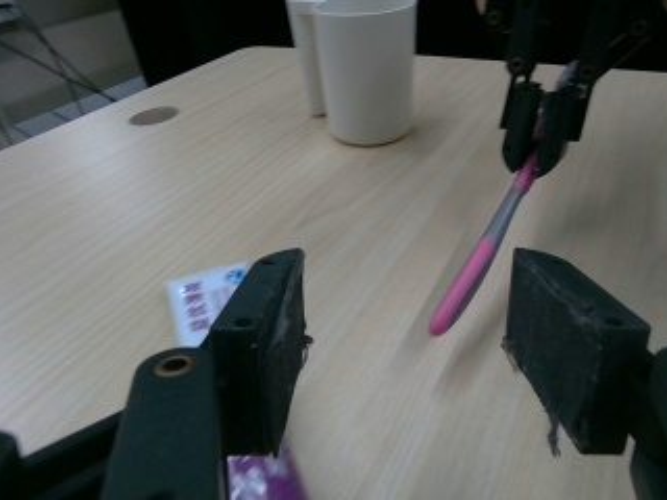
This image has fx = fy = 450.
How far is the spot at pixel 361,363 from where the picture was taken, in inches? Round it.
8 in

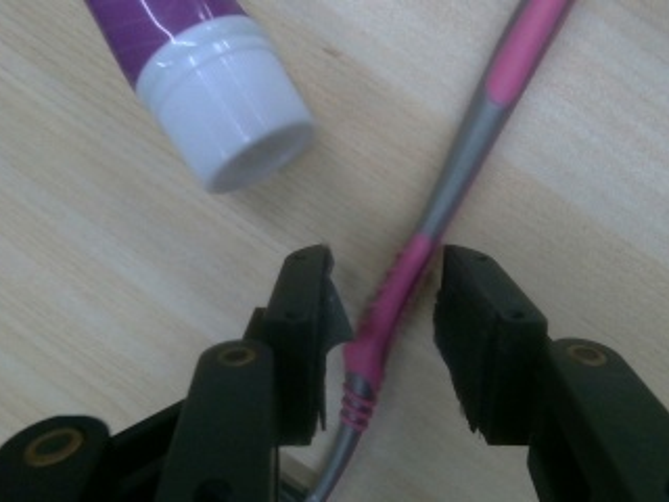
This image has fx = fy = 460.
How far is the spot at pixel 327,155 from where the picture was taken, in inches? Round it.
4 in

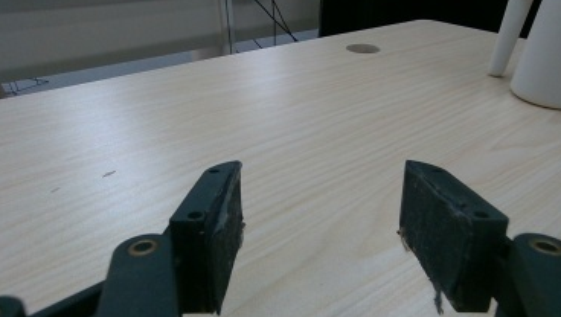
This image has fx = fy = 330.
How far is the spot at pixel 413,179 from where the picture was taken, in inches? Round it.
4 in

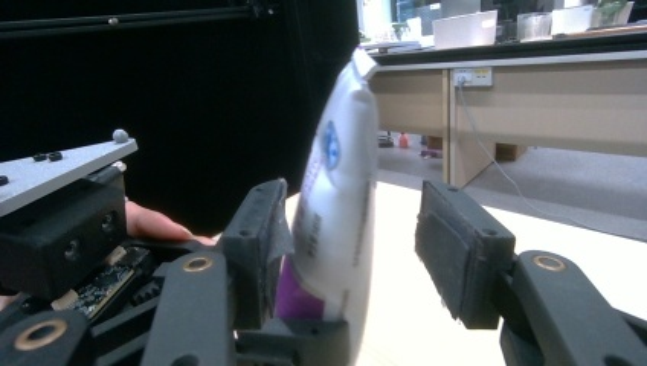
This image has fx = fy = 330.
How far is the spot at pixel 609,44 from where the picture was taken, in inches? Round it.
32 in

